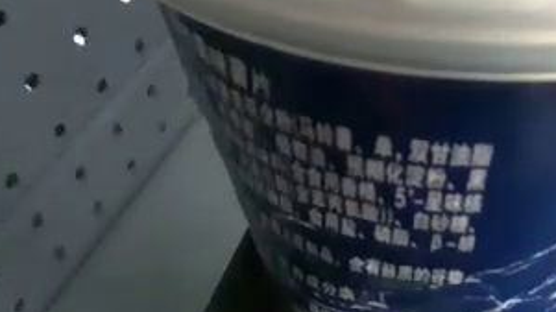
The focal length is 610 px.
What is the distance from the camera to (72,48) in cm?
23.9

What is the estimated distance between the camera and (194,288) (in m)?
0.262

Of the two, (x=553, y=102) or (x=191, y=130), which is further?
(x=191, y=130)

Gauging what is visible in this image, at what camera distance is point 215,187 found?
0.299 metres

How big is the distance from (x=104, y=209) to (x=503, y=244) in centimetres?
24.4

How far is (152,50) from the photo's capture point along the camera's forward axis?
0.281m

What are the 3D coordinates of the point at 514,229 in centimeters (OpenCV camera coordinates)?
(2.1, 0.7, 5.2)

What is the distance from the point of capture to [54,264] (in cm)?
25.8

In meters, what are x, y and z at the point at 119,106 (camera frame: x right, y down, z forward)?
(-0.065, -0.020, 0.271)

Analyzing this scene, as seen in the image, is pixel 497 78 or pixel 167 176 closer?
pixel 497 78

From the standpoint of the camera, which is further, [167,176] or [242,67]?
[167,176]

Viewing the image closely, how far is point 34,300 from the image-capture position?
253 mm

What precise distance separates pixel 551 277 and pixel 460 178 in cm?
2.0

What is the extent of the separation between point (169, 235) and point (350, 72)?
24.9cm

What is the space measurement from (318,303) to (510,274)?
23mm

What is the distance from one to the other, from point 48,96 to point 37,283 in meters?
0.075

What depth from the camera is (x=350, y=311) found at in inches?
2.63

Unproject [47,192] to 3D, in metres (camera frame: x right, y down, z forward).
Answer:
(-0.086, 0.015, 0.245)

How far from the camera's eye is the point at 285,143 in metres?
0.052

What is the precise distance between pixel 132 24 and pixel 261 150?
0.224 m

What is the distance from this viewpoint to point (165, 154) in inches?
12.23
